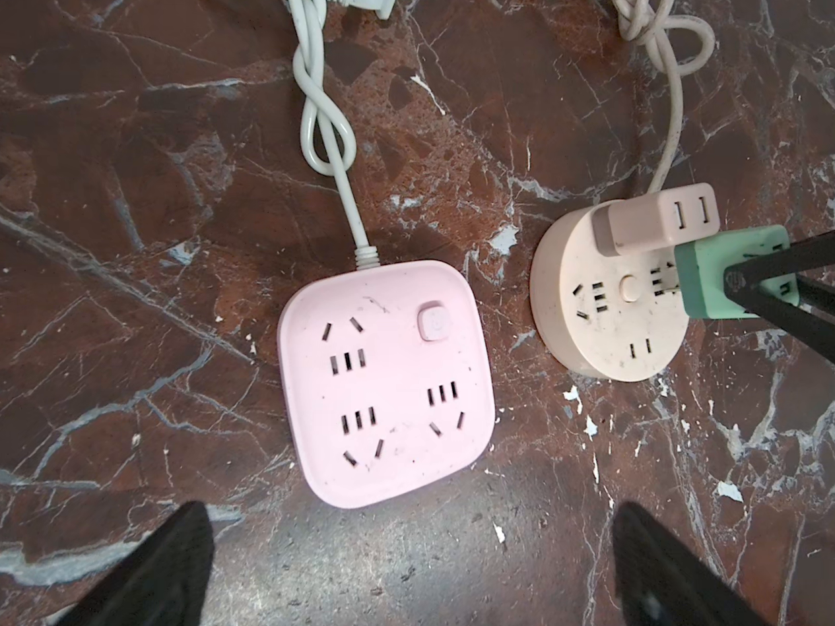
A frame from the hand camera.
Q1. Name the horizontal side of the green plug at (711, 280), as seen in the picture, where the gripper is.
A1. left

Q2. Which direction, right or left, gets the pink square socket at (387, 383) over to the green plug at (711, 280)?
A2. right

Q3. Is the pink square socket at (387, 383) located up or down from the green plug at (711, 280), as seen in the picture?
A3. down

